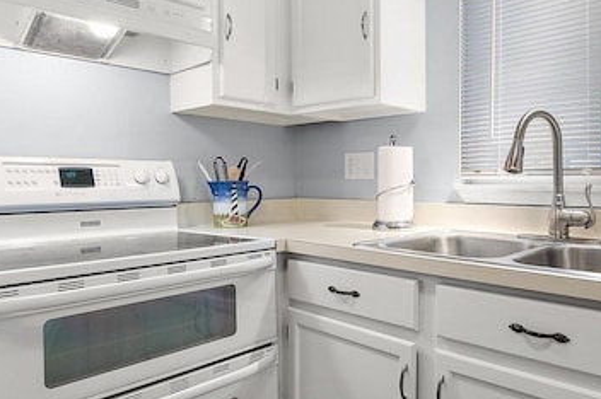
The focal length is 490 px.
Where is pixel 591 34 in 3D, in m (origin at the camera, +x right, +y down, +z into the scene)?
(0.99, -0.56, 1.58)

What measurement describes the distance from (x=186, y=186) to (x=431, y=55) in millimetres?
1182

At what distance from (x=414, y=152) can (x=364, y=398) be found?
1.08 meters

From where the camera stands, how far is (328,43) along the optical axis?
205 centimetres

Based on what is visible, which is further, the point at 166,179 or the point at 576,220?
the point at 166,179

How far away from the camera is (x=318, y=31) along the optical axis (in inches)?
82.0

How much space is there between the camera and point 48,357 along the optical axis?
115cm

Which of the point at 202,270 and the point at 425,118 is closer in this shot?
the point at 202,270

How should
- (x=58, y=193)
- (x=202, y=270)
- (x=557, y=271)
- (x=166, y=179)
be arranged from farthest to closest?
(x=166, y=179) > (x=58, y=193) > (x=202, y=270) > (x=557, y=271)

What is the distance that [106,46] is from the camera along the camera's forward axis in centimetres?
180

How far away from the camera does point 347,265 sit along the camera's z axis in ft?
4.85

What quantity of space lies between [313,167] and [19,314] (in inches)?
63.6

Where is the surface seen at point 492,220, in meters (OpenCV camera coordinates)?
(0.74, 0.08, 1.80)

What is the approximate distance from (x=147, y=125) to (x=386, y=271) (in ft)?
3.92

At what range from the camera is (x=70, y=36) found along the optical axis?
1.70 m

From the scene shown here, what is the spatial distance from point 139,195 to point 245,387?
2.75 ft

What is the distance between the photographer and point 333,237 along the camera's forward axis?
66.9 inches

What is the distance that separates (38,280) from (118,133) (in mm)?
945

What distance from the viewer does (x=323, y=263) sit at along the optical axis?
5.10 ft

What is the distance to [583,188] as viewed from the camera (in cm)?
156

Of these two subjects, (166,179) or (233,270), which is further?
(166,179)

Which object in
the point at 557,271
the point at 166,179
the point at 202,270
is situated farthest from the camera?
the point at 166,179

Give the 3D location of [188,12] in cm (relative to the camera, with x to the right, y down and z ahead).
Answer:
(-39, -67, 180)
